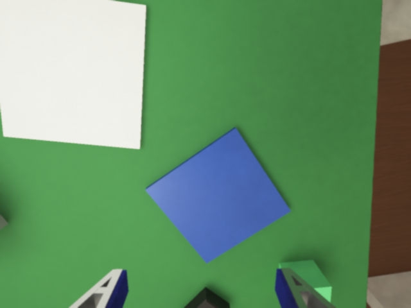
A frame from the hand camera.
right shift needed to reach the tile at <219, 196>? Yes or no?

Yes.

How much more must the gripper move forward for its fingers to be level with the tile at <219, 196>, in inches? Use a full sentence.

Projected onto the approach axis, the distance from the fingertips to the tile at <219, 196> comes to 3.7 in.

